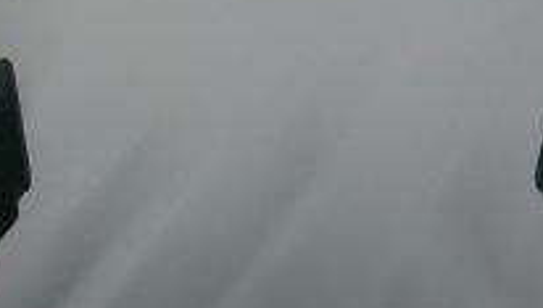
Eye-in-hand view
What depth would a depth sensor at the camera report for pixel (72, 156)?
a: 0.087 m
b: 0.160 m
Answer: b
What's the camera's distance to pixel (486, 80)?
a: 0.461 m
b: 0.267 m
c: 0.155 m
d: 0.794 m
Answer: c
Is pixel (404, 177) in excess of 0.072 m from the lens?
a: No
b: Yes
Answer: b
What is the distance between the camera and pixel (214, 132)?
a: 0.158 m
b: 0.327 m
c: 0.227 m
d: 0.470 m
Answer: a
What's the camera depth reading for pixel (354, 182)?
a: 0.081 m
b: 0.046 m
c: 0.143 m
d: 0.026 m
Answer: c
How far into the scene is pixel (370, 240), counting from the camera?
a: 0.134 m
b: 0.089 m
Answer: a
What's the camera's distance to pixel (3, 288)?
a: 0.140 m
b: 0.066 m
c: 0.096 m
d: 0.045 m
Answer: a
